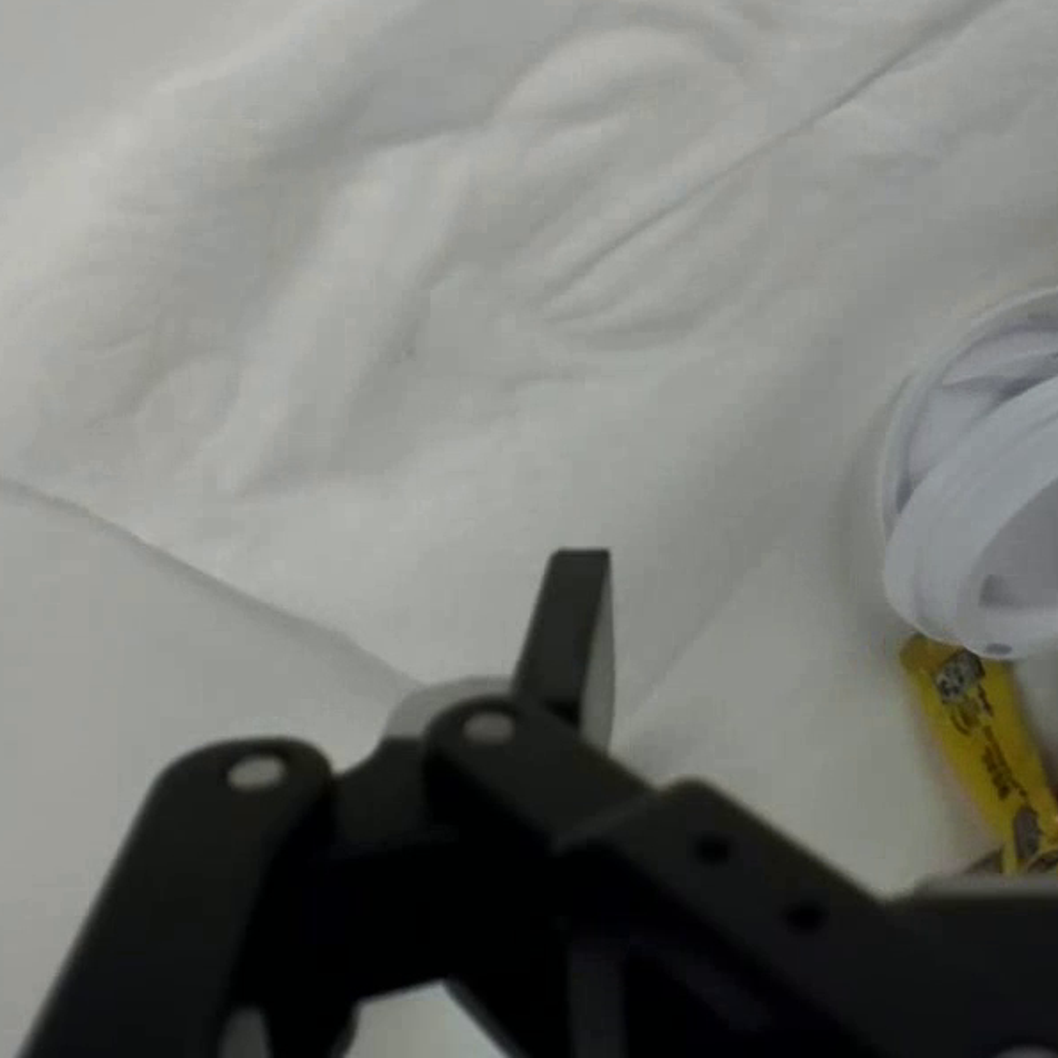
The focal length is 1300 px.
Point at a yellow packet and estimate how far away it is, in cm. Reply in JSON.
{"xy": [964, 687], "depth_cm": 36.1}
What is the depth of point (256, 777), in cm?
10.6
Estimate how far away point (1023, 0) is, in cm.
28.4
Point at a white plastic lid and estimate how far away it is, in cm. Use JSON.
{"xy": [1042, 477], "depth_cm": 29.0}
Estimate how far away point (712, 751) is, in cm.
34.6
